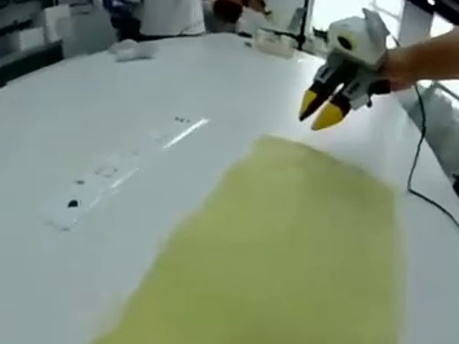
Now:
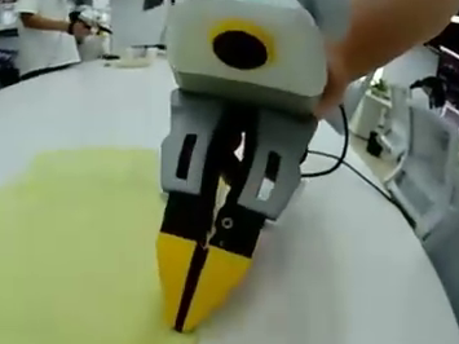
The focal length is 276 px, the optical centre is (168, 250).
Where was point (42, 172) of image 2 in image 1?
[286, 163]
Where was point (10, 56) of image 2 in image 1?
[128, 6]
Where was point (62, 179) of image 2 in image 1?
[307, 176]
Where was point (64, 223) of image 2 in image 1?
[325, 216]
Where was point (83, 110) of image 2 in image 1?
[271, 101]
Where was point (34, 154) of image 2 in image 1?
[260, 138]
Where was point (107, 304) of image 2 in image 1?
[365, 279]
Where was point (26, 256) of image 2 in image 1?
[311, 234]
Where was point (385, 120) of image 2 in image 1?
out of view
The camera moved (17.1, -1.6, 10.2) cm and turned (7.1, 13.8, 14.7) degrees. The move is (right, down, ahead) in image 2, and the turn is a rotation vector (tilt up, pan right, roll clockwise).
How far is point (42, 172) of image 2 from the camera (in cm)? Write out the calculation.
Match in image 1: (286, 163)
Lens distortion: too large to triangulate
Depth ≈ 25.1 cm
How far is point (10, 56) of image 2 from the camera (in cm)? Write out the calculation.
Match in image 1: (128, 6)
Lens distortion: too large to triangulate
Depth ≈ 227.5 cm
